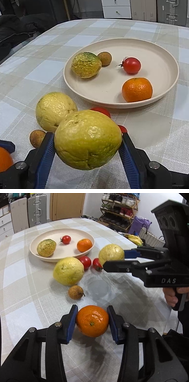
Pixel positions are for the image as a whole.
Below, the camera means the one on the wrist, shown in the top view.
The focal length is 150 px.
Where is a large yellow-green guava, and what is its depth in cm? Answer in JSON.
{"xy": [87, 139], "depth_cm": 9.8}
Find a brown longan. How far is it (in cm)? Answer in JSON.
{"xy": [104, 59], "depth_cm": 28.5}
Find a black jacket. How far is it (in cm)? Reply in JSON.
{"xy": [1, 38], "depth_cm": 68.6}
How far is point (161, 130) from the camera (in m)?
0.18
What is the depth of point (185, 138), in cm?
16.3
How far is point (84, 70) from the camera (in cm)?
25.5
